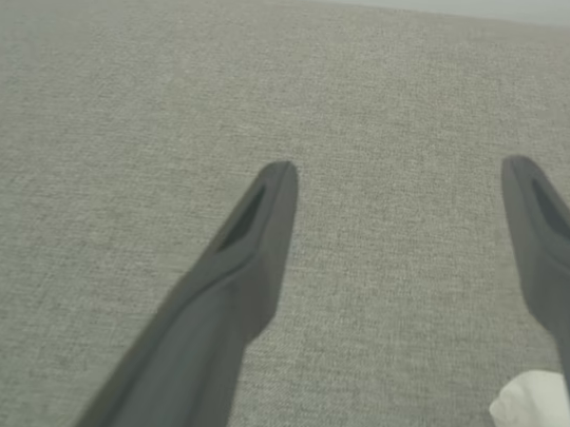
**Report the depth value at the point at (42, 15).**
16.7 in

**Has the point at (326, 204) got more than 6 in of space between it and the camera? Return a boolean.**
true

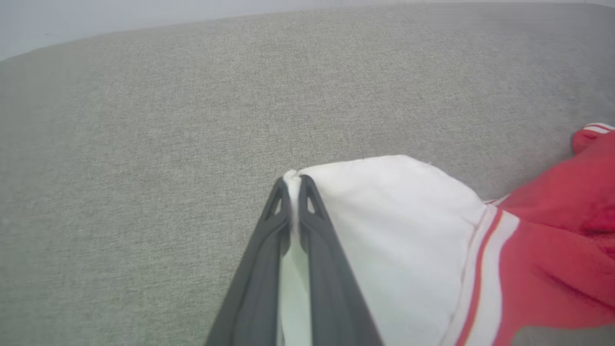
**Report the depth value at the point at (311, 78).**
9.1 in

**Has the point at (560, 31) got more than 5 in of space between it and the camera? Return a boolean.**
true

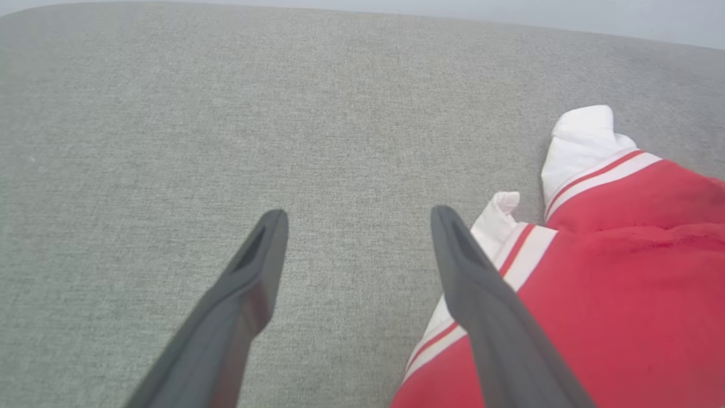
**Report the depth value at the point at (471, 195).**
9.4 in

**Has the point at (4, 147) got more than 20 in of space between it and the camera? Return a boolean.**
false

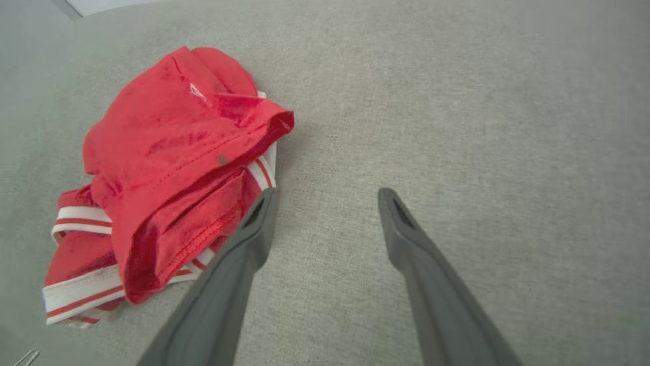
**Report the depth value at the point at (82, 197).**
6.3 in

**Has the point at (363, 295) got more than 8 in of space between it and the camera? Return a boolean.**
false

